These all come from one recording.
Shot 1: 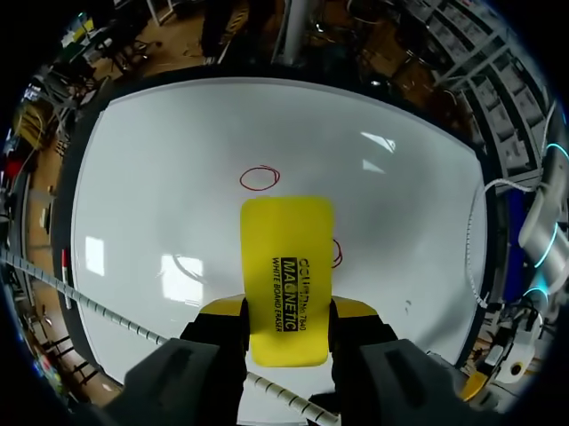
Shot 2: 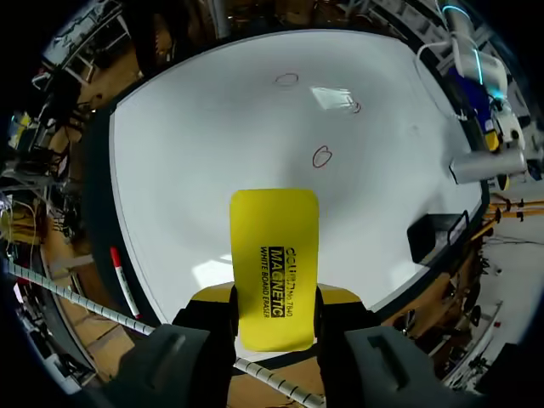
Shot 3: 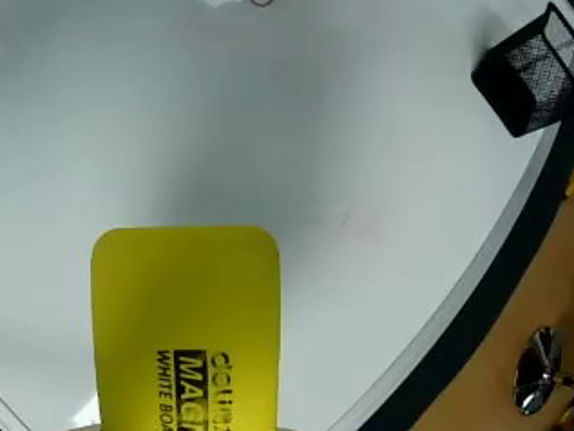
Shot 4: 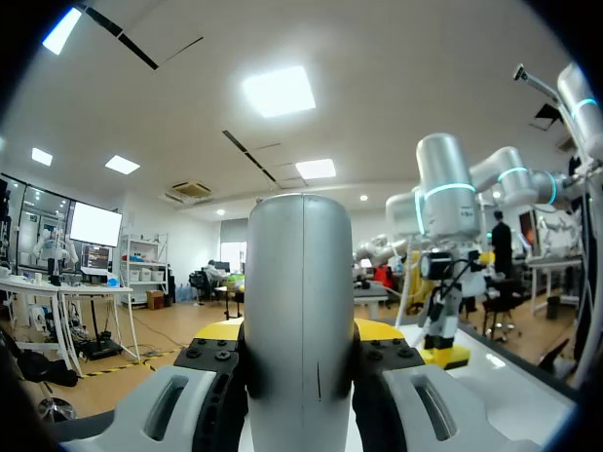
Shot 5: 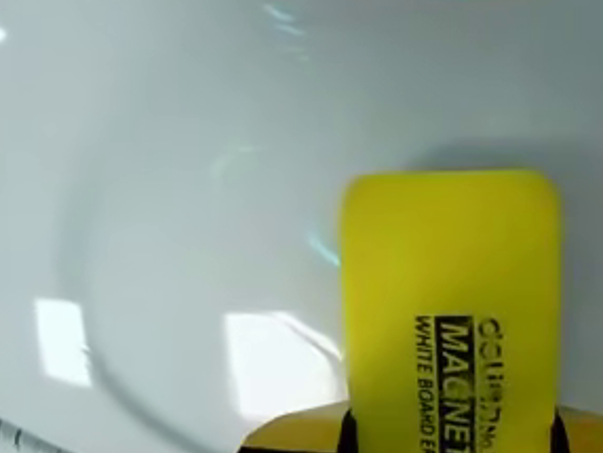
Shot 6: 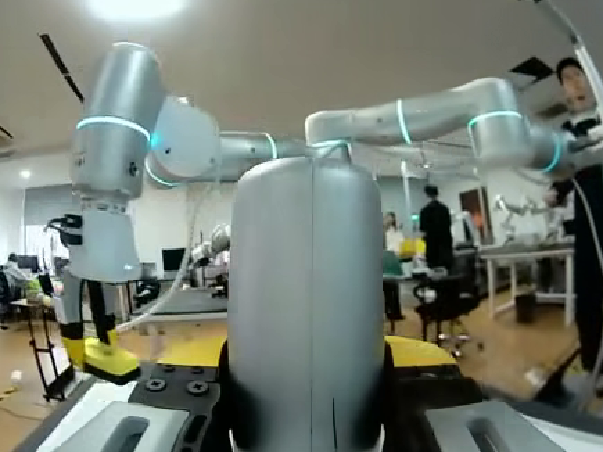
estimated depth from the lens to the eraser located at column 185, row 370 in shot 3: 0.08 m
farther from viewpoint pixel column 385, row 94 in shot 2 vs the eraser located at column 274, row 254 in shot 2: pixel column 385, row 94 in shot 2
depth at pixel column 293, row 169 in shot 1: 0.21 m
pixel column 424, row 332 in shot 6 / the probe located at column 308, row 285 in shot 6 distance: 2.25 m
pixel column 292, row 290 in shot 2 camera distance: 0.09 m
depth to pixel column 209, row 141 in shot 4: 2.44 m
